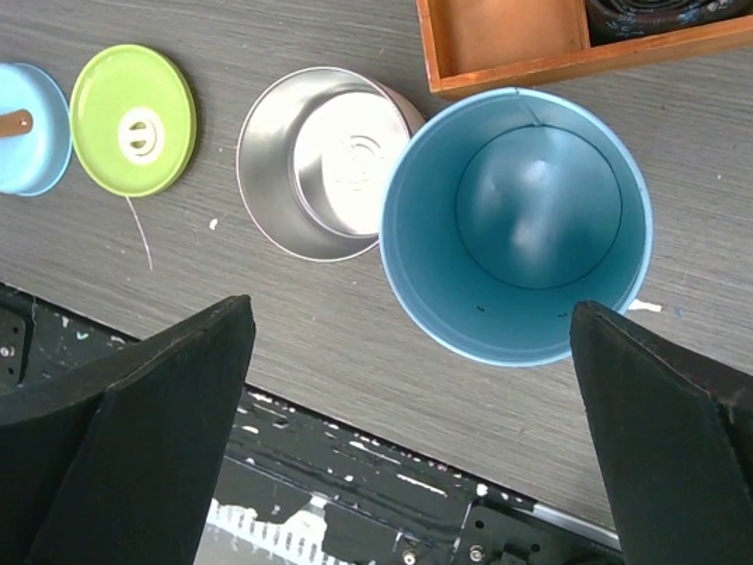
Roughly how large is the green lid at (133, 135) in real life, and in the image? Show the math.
Actual size: about 11.4 cm
Opposite edges: (133, 45), (133, 196)
Size in pixels = 196 - 45 = 151 px
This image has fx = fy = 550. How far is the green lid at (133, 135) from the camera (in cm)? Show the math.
Depth = focal length * actual size / size in pixels = 550 * 11.4 / 151 = 41.5 cm
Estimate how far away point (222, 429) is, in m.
0.13
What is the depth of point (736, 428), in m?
0.07
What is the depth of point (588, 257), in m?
0.35
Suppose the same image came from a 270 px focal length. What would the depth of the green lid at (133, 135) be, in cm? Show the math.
Depth = focal length * actual size / size in pixels = 270 * 11.4 / 151 = 20.4 cm
